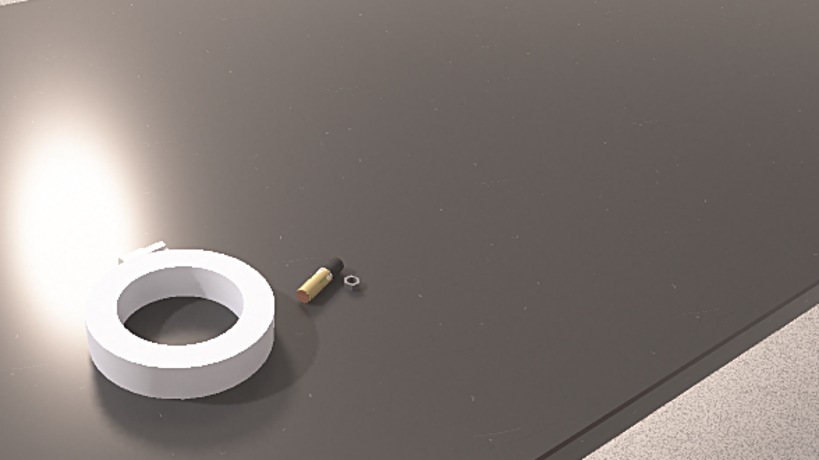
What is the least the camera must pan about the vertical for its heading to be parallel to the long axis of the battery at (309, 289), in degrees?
23

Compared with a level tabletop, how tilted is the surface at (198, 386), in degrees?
90

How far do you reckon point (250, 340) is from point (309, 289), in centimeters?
8

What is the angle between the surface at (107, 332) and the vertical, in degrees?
90

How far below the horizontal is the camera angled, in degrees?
34

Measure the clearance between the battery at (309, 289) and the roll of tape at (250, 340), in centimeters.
2

